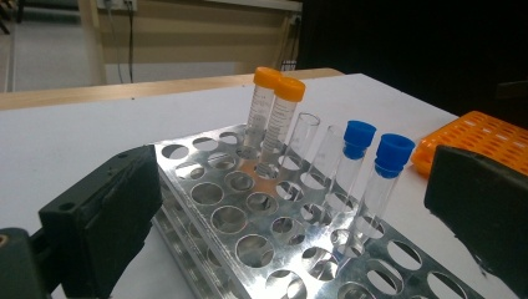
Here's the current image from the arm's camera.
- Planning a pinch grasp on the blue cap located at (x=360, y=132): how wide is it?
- 1.5 centimeters
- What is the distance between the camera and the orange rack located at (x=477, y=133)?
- 39.4 centimeters
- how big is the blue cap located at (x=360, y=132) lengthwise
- 2.2 centimeters
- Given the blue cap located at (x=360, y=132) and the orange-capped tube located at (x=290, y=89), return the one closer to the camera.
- The blue cap
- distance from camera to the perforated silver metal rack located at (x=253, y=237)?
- 14.3 centimeters
